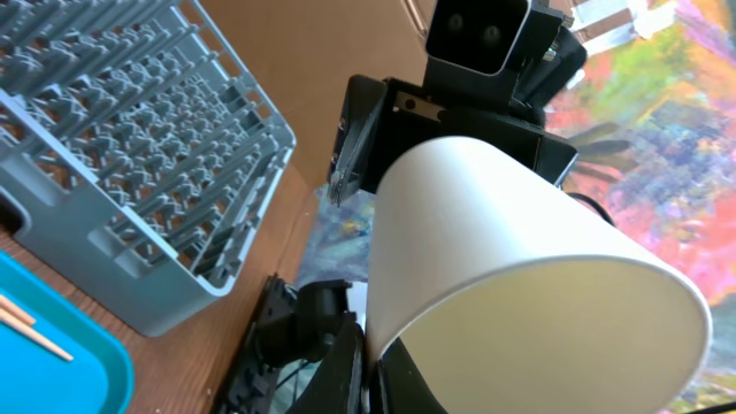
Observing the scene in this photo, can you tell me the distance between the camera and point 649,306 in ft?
0.338

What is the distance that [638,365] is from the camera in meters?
0.109

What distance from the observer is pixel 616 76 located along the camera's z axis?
84.2cm

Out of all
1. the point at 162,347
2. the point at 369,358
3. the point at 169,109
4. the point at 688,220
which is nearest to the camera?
the point at 369,358

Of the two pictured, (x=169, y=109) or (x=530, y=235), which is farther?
(x=169, y=109)

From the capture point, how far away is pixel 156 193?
466 mm

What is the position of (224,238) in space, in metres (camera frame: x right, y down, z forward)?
(-0.201, 0.042, 0.518)

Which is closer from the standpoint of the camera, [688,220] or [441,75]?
[441,75]

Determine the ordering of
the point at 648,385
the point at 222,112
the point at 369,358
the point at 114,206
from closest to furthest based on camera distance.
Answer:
the point at 369,358 → the point at 648,385 → the point at 114,206 → the point at 222,112

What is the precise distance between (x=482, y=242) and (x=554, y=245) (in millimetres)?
14

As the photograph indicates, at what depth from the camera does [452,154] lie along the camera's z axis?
5.30 inches

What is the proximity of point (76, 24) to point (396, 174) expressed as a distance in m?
0.507

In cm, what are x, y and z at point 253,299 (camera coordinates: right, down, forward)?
(-18.3, 14.5, 59.2)

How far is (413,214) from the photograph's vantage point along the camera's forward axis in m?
0.109

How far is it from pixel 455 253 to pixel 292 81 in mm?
869

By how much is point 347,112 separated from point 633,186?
1.019m

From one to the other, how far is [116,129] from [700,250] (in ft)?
4.447

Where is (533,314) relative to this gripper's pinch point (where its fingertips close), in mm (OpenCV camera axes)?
(60, 5, 39)

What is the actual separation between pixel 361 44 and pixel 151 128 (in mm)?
498

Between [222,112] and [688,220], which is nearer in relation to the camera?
[222,112]

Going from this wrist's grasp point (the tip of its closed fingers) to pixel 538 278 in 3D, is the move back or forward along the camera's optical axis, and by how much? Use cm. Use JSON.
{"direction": "forward", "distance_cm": 4.0}

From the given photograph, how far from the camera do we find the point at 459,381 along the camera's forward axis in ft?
0.429

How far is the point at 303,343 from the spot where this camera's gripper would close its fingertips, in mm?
385

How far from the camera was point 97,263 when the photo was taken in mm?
352

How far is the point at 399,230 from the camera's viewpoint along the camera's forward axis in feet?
0.357

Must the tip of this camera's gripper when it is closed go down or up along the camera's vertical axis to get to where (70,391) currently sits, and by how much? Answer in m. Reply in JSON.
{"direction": "down", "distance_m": 0.124}

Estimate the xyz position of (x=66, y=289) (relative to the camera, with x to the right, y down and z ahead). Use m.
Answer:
(-0.291, 0.078, 0.354)
